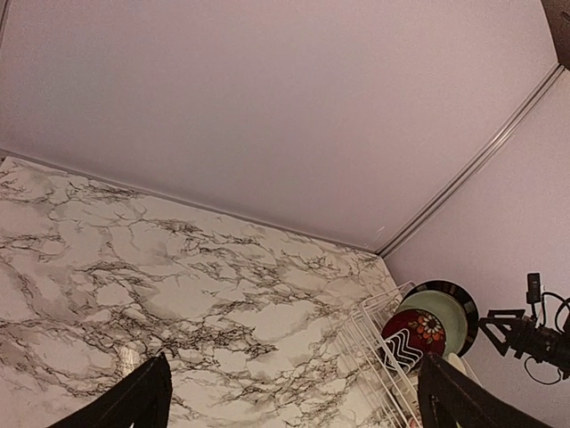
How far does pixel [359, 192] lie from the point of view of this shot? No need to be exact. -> Its depth is about 80 centimeters.
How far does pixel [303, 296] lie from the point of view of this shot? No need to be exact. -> Its depth is about 64 centimeters.
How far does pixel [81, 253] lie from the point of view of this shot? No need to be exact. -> Its depth is about 39 centimeters.
